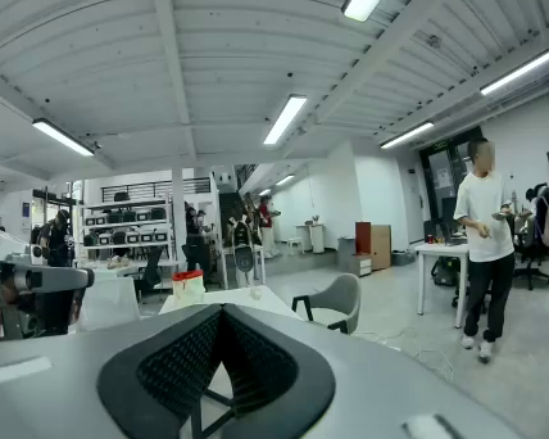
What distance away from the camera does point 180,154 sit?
3.768m

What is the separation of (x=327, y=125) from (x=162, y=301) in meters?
4.374

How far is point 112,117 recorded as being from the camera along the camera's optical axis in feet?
6.209

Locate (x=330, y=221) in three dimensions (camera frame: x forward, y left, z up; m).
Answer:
(5.153, -1.453, -0.054)

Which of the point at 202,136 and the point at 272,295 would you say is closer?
the point at 272,295

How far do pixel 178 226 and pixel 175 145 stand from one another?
1.711 metres

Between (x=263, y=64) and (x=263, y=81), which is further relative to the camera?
(x=263, y=81)

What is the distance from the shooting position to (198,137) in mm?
3198

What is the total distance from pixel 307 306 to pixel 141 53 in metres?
2.676

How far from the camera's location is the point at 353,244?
4165 mm

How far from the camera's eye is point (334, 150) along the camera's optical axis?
4673mm

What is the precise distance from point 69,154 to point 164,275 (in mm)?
3245

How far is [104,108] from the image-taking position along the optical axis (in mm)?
1658

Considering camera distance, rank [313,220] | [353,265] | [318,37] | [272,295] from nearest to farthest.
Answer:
[272,295] → [318,37] → [353,265] → [313,220]

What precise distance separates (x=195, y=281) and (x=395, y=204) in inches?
192.14

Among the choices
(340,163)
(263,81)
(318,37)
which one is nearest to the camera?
(318,37)

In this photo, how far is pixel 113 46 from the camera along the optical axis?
0.952 m

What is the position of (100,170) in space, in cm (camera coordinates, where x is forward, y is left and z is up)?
(312.4, 380.8, 110.5)

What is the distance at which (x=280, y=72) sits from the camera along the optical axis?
1963 mm

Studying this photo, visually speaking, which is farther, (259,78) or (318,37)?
(259,78)

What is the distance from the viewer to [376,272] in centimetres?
383.0

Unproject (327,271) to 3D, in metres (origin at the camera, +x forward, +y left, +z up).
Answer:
(4.433, -1.222, -1.164)

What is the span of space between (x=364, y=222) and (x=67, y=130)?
5.648 metres
